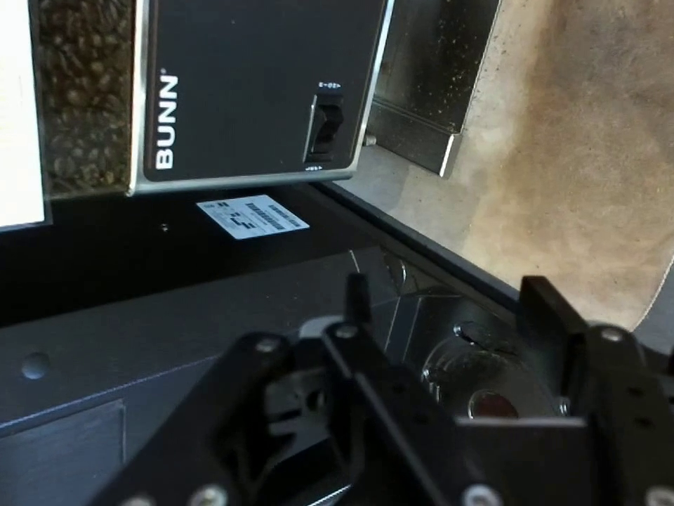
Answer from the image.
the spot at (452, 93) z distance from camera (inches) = 17
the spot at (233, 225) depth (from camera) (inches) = 17
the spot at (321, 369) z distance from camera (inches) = 5
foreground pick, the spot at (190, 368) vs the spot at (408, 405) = spot at (408, 405)
